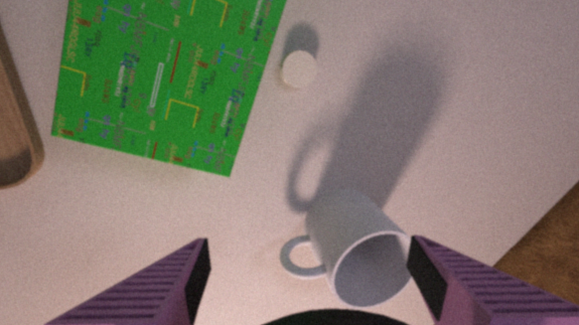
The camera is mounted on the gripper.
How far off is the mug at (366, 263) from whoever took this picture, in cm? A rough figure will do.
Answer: 33 centimeters
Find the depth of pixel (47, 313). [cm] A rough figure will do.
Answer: 30 centimeters
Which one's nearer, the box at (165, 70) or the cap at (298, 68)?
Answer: the box
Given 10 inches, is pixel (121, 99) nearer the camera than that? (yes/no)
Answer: yes
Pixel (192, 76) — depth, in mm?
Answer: 174 millimeters
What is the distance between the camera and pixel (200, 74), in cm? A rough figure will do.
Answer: 17 centimeters
